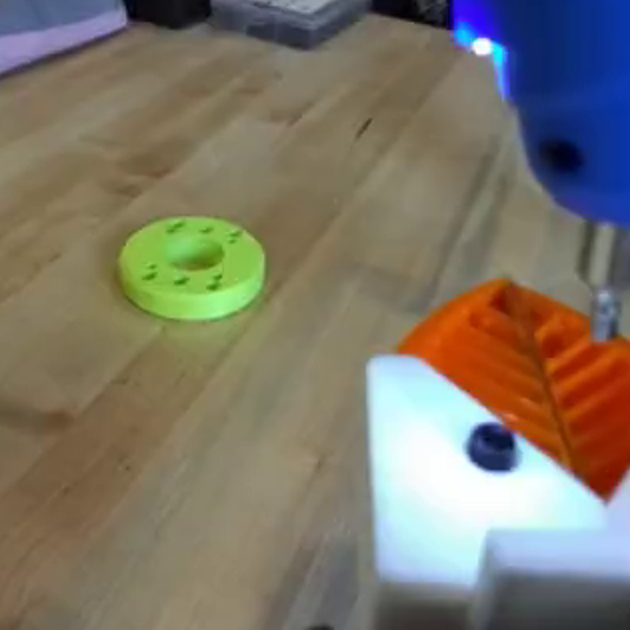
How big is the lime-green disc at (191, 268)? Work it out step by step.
Physical span: about 8.7 cm
Edges: (119, 268), (265, 268)
Apparent span = 265 - 119 = 146 px
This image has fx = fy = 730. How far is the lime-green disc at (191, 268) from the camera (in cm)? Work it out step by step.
Depth = focal length * physical span / apparent span = 730 * 8.7 / 146 = 43.5 cm
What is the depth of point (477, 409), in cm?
12.1
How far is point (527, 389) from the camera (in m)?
0.14
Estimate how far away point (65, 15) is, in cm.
71.5
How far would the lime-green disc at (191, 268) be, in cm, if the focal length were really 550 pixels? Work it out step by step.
Depth = focal length * physical span / apparent span = 550 * 8.7 / 146 = 32.8 cm
